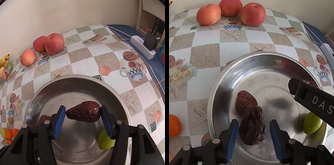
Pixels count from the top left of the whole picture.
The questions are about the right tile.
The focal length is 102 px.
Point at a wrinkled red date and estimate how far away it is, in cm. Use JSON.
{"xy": [245, 102], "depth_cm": 15.0}
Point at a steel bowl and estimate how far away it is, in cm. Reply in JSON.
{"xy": [224, 84], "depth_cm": 15.6}
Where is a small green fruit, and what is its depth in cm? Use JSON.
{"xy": [312, 122], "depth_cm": 16.5}
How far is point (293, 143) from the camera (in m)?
0.071
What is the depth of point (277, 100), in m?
0.195
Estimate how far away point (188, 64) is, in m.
0.172
